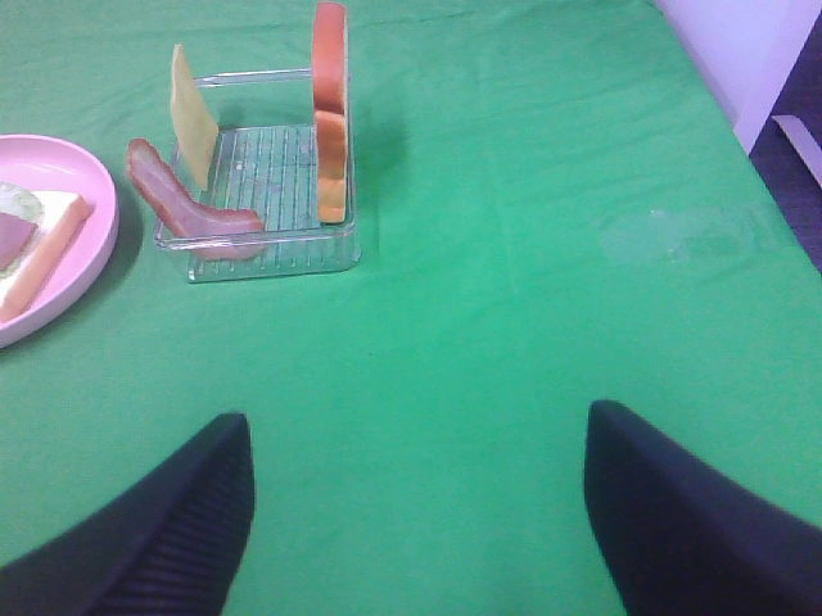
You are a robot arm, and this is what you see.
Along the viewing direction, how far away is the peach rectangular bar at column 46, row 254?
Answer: Roughly 18.0 inches from the viewpoint.
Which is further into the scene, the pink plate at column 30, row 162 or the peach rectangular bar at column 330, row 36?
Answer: The pink plate is the farther one.
